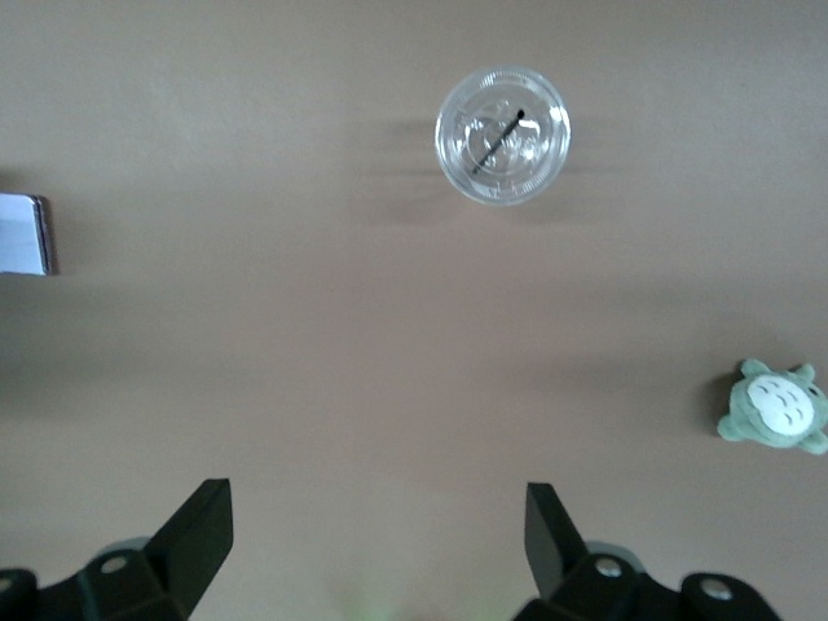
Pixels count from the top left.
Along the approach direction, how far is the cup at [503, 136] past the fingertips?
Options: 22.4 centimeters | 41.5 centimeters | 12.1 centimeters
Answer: 22.4 centimeters
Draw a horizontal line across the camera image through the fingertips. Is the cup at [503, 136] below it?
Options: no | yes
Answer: no
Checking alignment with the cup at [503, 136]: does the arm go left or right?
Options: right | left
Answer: right
